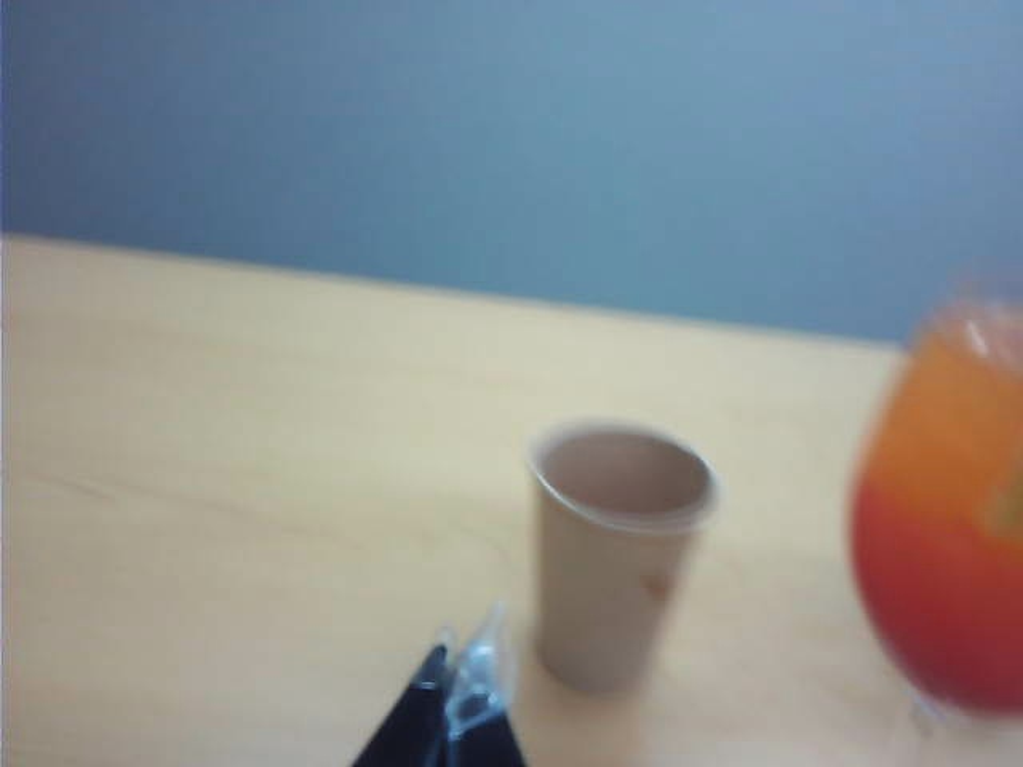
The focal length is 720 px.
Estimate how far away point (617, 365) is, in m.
0.618
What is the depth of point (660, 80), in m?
0.647
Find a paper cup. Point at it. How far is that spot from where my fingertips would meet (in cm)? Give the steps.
Where the fingertips would meet: pixel (454, 676), depth ≈ 9.5 cm
Paper cup: pixel (620, 553), depth ≈ 26.1 cm
Ahead = object depth - fingertip depth = 26.1 - 9.5 = 16.6 cm
Right of the fingertips ≈ 4.4 cm
Down from the fingertips ≈ 2.3 cm
Straight-line distance = √(ahead² + right² + down²) = √(16.6² + 4.4² + 2.3²) = 17.3 cm
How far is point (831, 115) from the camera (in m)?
0.655
